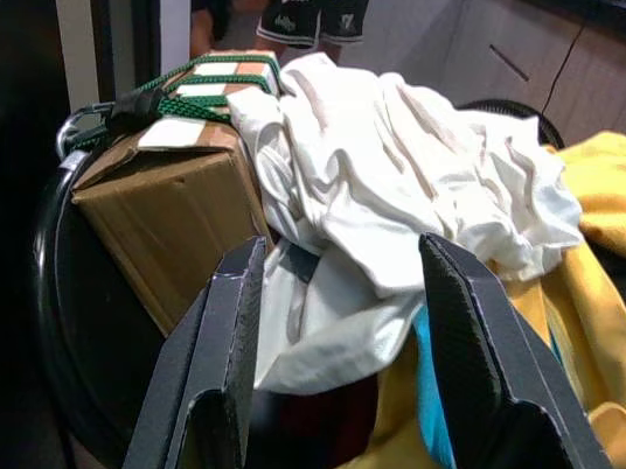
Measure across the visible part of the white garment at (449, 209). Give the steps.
True span ≈ 16.7 cm
Edges: (274, 227), (574, 198)
Span in pixels = √((574 − 274)² + (227 − 198)²) = 301 px
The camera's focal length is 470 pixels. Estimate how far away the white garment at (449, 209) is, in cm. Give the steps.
Depth = focal length × true span ÷ span in pixels = 470 × 16.7 ÷ 301 = 26.1 cm
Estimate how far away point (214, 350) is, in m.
0.072
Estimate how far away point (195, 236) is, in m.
0.294
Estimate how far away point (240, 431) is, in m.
0.075
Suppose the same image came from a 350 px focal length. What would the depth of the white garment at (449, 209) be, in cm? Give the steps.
Depth = focal length × true span ÷ span in pixels = 350 × 16.7 ÷ 301 = 19.4 cm
